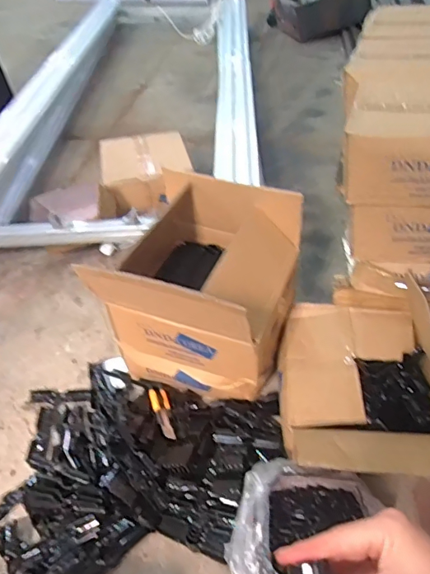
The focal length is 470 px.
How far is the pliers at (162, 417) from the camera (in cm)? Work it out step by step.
Edge pixels: (155, 388), (171, 439)
Actual span parallel to the image plane ≈ 10.8 cm
Span in pixels = √((171 − 155)² + (439 − 388)²) = 53 px
Depth = focal length × actual span ÷ span in pixels = 470 × 10.8 ÷ 53 = 95.8 cm
